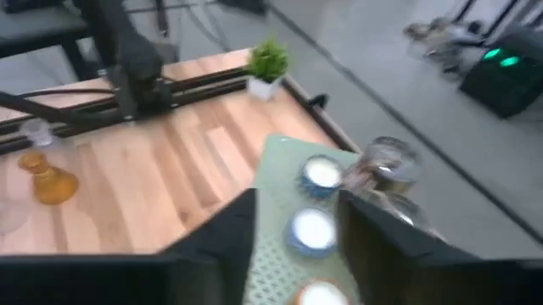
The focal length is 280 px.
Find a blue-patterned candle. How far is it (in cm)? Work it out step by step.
Position in the image: (321, 170)
Edges: (310, 196), (330, 157)
Size in the image = sqrt((330 - 310)^2 + (196 - 157)^2) = 44 px
Physical size: about 6.6 cm
Depth = focal length * physical size / size in the image = 280 * 6.6 / 44 = 42.0 cm
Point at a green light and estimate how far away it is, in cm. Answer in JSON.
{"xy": [512, 60], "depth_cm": 222.4}
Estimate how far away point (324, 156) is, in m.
0.416
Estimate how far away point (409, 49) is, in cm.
296.7
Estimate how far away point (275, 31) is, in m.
2.798
